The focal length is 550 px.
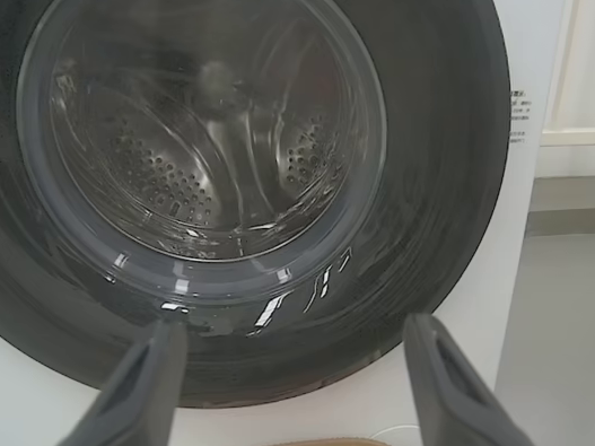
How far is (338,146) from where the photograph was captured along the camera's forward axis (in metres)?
0.505

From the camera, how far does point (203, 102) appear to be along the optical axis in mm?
499

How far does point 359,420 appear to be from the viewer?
607 mm

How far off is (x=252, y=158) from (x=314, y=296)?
0.141 m

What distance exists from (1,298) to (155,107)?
21.1cm

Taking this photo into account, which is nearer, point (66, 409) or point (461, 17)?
point (461, 17)

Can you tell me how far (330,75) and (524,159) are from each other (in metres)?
0.198

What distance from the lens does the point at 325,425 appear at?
0.604 metres

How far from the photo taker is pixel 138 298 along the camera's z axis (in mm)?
522

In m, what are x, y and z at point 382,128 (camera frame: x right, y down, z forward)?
(0.072, -0.078, 0.472)

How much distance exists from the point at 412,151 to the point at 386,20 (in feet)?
0.339

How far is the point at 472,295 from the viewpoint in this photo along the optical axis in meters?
0.560

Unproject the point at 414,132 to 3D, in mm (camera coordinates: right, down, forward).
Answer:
(97, -72, 455)

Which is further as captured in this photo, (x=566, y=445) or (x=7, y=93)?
(x=566, y=445)

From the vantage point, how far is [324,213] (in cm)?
53.8

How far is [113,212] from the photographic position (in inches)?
21.09

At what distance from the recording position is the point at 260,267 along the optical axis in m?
0.557

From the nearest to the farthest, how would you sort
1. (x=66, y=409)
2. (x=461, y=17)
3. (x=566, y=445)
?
(x=461, y=17) → (x=66, y=409) → (x=566, y=445)

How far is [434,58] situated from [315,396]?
363 mm

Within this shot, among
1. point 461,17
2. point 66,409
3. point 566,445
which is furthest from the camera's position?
point 566,445

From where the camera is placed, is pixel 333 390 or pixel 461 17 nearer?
pixel 461 17

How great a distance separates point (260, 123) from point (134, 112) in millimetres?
111

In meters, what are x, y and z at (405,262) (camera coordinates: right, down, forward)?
(0.098, 0.037, 0.489)
